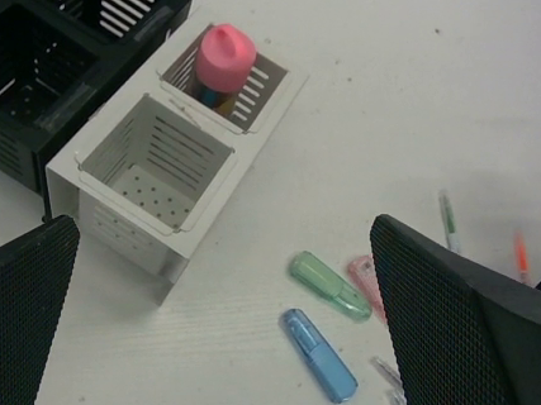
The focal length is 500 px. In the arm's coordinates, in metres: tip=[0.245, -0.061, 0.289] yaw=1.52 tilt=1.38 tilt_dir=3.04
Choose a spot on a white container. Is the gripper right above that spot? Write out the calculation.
White container: at (148, 174)
Where the gripper would land: (131, 373)
Gap right in the picture ≈ -0.005 m (measured in the arm's xy plane; from this camera angle, the point appears right of the landing spot)
Gap up in the picture ≈ 0.159 m
Picture right, in the arm's axes = (cos(yaw), sin(yaw)) = (cos(1.52), sin(1.52)) = (0.051, 0.999)
Picture up, in the arm's axes = (-sin(yaw), cos(yaw)) = (-0.999, 0.051)
Move = gap right × picture right + gap up × picture up = -0.005 × (0.051, 0.999) + 0.159 × (-0.999, 0.051) = (-0.159, 0.003) m
Goal = tip + move = (0.245, -0.061) + (-0.159, 0.003) = (0.086, -0.058) m
Length of the move = √((-0.159)² + 0.003²) = 0.159 m
Lined up (within 0.02 m)? 0.159 ≥ 0.02, so no
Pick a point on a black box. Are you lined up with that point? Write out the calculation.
Black box: at (13, 79)
Where the gripper would land: (131, 373)
Gap right in the picture ≈ -0.127 m
Gap up in the picture ≈ 0.216 m
Picture right, in the arm's axes = (cos(yaw), sin(yaw)) = (cos(1.52), sin(1.52)) = (0.051, 0.999)
Picture up, in the arm's axes = (-sin(yaw), cos(yaw)) = (-0.999, 0.051)
Move = gap right × picture right + gap up × picture up = -0.127 × (0.051, 0.999) + 0.216 × (-0.999, 0.051) = (-0.222, -0.116) m
Goal = tip + move = (0.245, -0.061) + (-0.222, -0.116) = (0.023, -0.177) m
Length of the move = √((-0.222)² + (-0.116)²) = 0.250 m
Lined up (within 0.02 m)? 0.250 ≥ 0.02, so no
